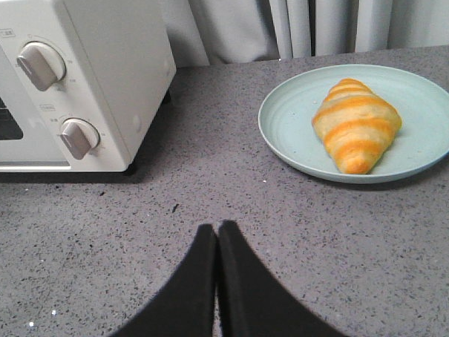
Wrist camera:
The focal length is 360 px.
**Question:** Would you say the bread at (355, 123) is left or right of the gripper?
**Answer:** Looks like right.

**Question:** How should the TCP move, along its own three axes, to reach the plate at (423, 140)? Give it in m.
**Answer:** You'd move 0.206 meters to the right, 0.048 meters down and 0.245 meters forward.

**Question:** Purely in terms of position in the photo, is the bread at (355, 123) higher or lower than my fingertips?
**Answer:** The bread at (355, 123) is higher in the photo.

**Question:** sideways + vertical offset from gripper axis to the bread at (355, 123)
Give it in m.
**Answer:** To line the gripper up with the bread at (355, 123) in its own frame, it should move 0.131 meters to the right and 0.026 meters down.

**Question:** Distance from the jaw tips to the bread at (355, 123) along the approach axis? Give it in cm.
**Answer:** Approx. 23.1 centimeters.

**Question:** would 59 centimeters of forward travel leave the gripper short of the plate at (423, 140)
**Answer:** Nope

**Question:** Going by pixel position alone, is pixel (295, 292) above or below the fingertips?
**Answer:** In the picture, pixel (295, 292) is below the fingertips.

